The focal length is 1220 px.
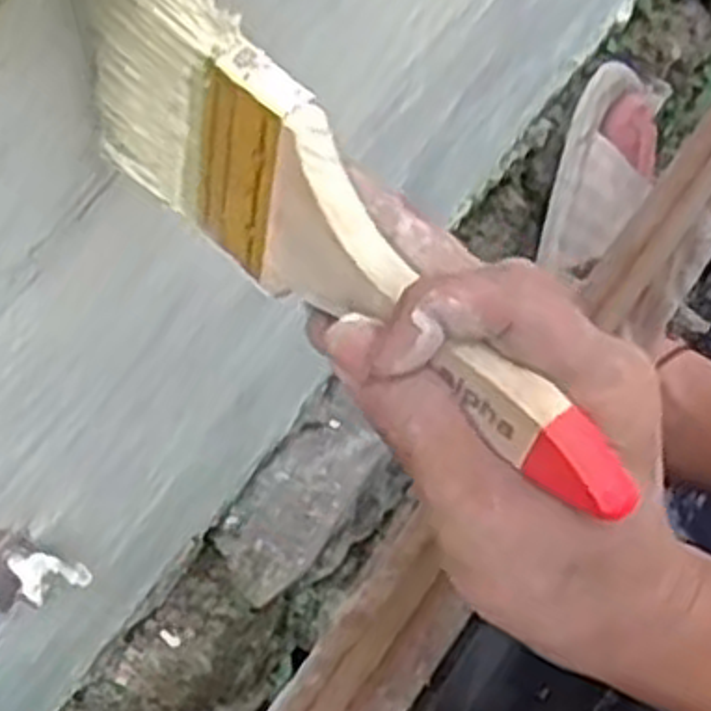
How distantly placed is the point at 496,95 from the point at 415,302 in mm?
406

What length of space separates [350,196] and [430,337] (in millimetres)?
46

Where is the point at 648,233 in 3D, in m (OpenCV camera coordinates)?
(0.127, -0.052, 0.533)

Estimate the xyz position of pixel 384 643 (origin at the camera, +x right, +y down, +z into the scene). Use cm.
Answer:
(1.0, 10.2, 42.2)

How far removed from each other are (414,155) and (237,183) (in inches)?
10.93

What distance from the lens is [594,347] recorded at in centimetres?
29.9

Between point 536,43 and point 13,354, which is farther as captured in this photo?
point 536,43

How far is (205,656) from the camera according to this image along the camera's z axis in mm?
571

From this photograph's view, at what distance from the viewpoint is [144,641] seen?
1.834 ft

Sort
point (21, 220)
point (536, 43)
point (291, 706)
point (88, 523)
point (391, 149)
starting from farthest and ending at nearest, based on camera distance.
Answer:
point (536, 43) → point (391, 149) → point (88, 523) → point (291, 706) → point (21, 220)

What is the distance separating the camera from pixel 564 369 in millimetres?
294

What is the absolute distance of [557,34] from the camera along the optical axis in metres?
0.697

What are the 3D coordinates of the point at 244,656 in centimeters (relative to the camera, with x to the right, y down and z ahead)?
(-5.5, 15.0, 59.6)

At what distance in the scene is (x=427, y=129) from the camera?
0.611 m

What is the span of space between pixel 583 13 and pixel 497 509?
482mm

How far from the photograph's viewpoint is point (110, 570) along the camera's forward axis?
51.1 cm

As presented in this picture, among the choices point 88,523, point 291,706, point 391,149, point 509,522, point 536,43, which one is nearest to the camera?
point 509,522

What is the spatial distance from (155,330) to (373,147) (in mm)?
153

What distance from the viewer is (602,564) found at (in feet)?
1.000

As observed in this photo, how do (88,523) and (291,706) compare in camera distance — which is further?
(88,523)

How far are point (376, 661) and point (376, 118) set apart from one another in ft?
0.824

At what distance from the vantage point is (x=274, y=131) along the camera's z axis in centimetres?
31.2
